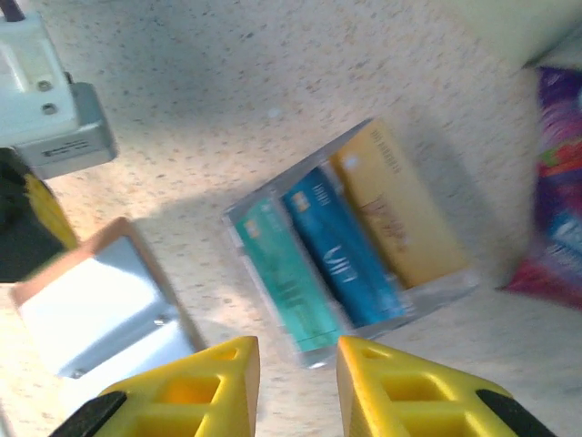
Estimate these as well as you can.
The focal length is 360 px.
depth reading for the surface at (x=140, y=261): 0.250 m
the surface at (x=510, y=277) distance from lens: 0.230 m
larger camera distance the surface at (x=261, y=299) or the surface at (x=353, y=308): the surface at (x=261, y=299)
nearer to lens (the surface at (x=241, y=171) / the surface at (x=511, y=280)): the surface at (x=511, y=280)
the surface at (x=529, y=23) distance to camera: 0.206 m
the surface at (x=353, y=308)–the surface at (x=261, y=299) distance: 0.071 m
